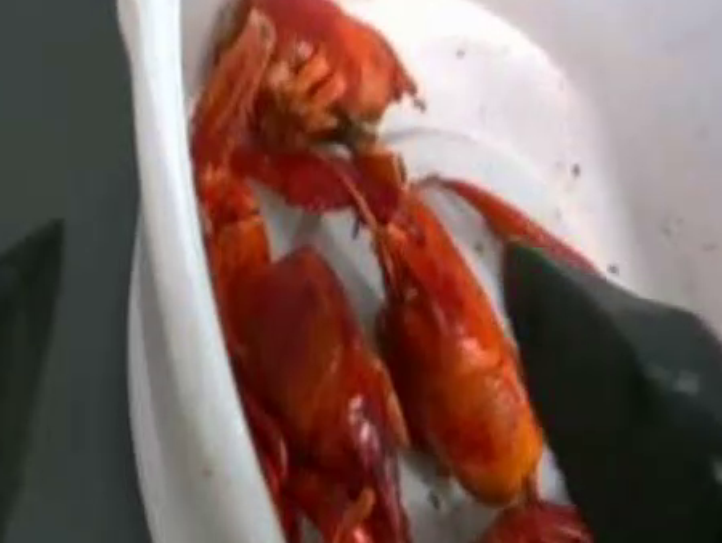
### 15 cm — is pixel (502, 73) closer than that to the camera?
nope

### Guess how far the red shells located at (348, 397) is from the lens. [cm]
approximately 14.9 cm

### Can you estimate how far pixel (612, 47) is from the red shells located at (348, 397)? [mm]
approximately 124 mm

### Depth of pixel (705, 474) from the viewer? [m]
approximately 0.098 m

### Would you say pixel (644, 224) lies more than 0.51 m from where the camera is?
nope

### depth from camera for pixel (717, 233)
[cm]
approximately 23.1 cm

